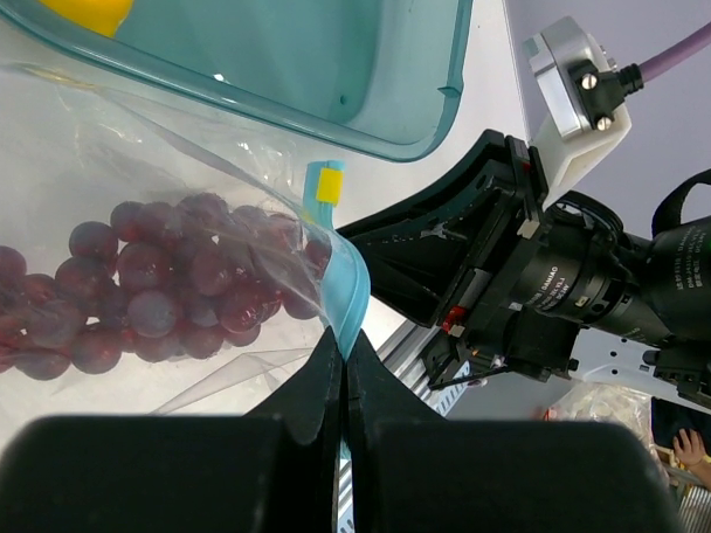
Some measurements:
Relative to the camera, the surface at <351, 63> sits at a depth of 424 mm.
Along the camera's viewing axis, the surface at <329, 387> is 92 mm out.
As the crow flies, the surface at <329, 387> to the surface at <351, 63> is 394 mm.
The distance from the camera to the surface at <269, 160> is 377 mm.
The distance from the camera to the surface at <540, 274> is 232 mm.
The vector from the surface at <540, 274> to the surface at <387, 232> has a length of 83 mm.
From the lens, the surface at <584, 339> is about 491 mm away.
